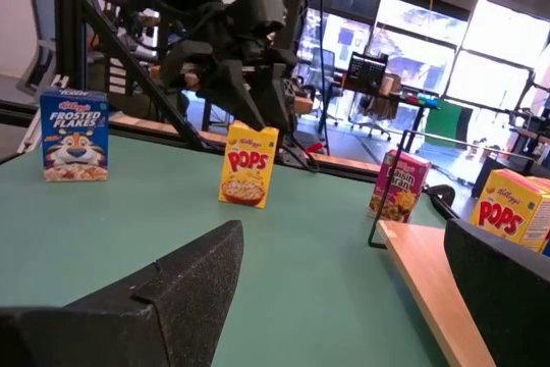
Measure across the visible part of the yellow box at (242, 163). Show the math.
True size ≈ 7.9 cm
Endpoints: (224, 160), (271, 168)
Apparent size = √((271 - 224)² + (168 - 160)²) = 48 px
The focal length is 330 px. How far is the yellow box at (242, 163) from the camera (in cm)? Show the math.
Depth = focal length · true size / apparent size = 330 · 7.9 / 48 = 54.3 cm
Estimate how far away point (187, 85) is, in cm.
34.2
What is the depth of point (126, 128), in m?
0.737
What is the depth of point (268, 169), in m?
0.564
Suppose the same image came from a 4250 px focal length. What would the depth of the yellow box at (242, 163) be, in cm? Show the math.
Depth = focal length · true size / apparent size = 4250 · 7.9 / 48 = 699.5 cm
